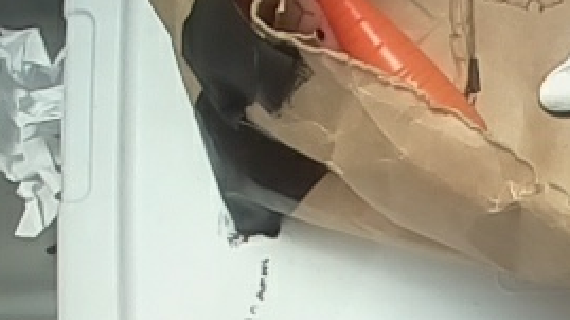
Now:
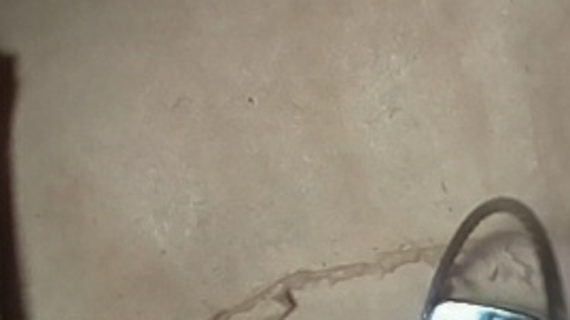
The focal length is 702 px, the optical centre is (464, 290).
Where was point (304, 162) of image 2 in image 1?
out of view
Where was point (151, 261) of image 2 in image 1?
out of view
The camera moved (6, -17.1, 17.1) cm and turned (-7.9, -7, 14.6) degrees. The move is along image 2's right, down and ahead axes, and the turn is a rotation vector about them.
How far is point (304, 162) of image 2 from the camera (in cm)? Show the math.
Match in image 1: out of view, so can't triangulate
Depth by eye: about 8.9 cm
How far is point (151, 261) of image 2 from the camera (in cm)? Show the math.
Match in image 1: out of view, so can't triangulate
Depth by eye: about 9.2 cm
